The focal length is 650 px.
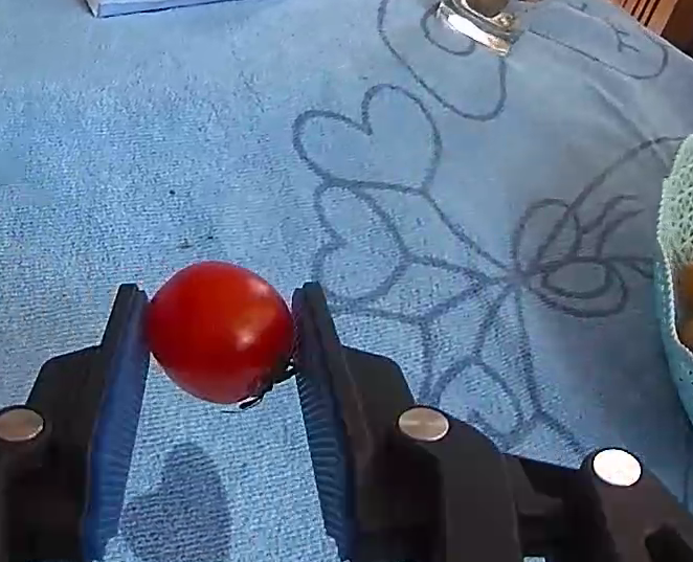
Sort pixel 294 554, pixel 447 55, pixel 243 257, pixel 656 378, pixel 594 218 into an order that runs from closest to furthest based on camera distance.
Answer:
pixel 294 554 < pixel 243 257 < pixel 656 378 < pixel 594 218 < pixel 447 55

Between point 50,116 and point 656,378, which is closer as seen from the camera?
point 50,116

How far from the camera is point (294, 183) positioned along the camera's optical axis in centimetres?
24.7

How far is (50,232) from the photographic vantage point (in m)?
0.201

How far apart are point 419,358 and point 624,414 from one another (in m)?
0.089

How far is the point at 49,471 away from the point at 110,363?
0.075ft

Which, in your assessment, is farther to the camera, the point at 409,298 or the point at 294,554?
the point at 409,298

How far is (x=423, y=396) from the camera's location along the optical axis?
0.698ft

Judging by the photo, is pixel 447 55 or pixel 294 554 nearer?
pixel 294 554

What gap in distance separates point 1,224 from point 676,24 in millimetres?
779

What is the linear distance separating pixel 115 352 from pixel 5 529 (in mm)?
40

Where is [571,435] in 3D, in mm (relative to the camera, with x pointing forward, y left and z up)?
(221, -82, -58)

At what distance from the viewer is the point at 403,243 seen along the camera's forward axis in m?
0.248

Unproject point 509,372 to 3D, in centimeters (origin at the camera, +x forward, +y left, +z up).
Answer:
(22.9, -5.9, -3.4)

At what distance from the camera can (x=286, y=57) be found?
288mm

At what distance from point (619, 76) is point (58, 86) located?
335 millimetres

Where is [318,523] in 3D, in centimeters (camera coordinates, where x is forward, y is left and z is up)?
(17.9, 0.5, -7.1)

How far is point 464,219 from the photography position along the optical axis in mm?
265

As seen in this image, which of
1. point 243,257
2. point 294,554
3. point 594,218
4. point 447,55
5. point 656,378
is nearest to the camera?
point 294,554

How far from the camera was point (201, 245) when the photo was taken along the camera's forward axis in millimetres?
219

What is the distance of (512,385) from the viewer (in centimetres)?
22.6

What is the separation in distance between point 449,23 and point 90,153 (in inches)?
9.21

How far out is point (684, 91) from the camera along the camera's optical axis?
1.262 ft
